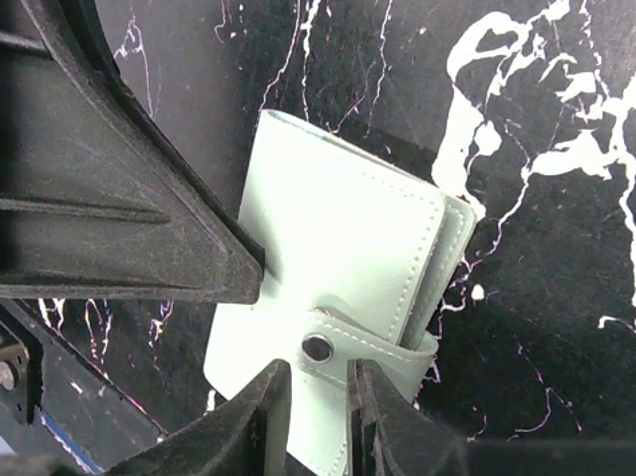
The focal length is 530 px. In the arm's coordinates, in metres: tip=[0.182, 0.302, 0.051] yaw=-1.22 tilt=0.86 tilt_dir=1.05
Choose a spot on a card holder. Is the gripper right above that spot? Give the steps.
Card holder: pixel (364, 242)
Going straight down, the gripper lands at: (342, 355)
Gap right in the picture ≈ 0.005 m
Gap up in the picture ≈ 0.034 m
Picture right, in the arm's axes = (cos(yaw), sin(yaw)) = (cos(-1.22), sin(-1.22)) = (0.344, -0.939)
Picture up, in the arm's axes = (-sin(yaw), cos(yaw)) = (0.939, 0.344)
Move = gap right · picture right + gap up · picture up = 0.005 · (0.344, -0.939) + 0.034 · (0.939, 0.344) = (0.034, 0.007) m
Goal = tip + move = (0.182, 0.302) + (0.034, 0.007) = (0.216, 0.309) m
Distance to move = √(0.034² + 0.007²) = 0.035 m
Lined up (within 0.02 m)? 0.035 ≥ 0.02, so no
